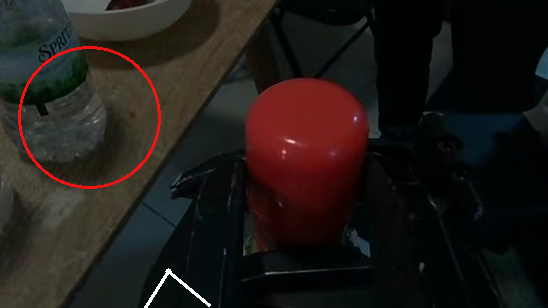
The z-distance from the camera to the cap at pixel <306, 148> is 10 centimeters.
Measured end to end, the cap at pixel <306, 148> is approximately 4 centimeters.
